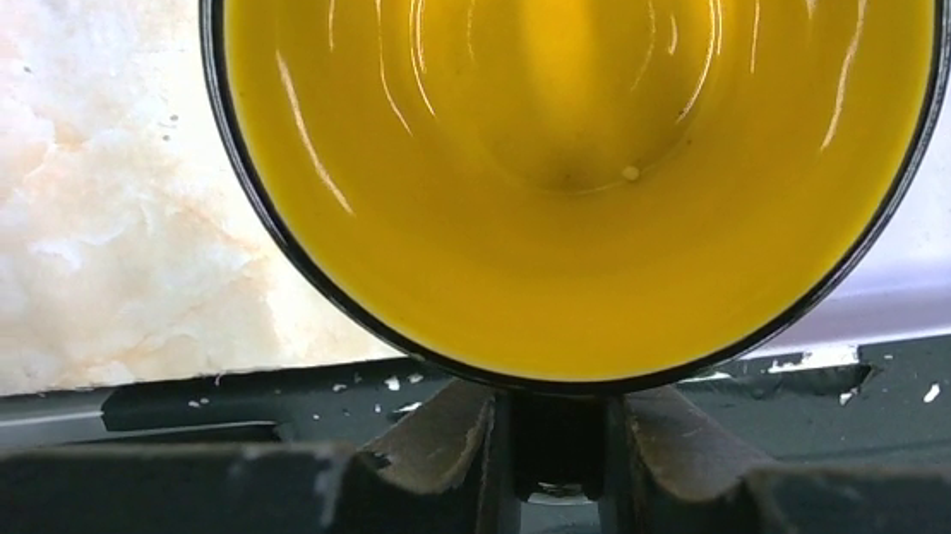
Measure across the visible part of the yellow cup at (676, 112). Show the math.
Actual size: about 9.0 cm
Endpoints: (215, 112), (936, 112)
Size in the image = 936 - 215 = 721 px
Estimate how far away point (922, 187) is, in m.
0.177
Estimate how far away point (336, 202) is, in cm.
9.4
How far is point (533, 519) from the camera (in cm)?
20.0
